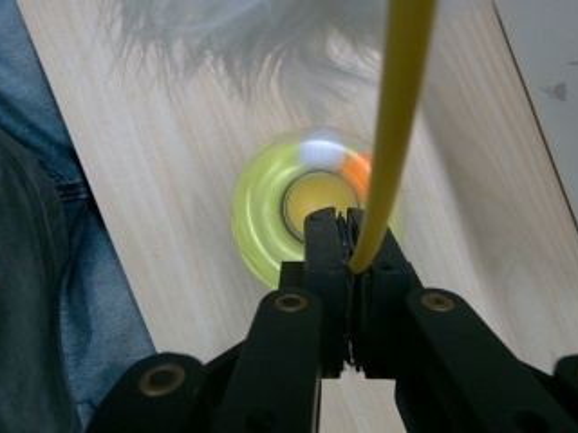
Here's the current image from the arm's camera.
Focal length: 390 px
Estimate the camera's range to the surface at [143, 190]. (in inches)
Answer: Roughly 10.8 in.
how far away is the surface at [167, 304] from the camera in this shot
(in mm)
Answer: About 274 mm.
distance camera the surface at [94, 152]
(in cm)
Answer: That's 27.6 cm.
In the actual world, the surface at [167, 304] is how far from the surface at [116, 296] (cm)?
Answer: 6.3 cm
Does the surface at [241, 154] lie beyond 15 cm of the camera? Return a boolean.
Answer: true
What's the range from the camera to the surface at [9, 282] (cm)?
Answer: That's 27.3 cm.
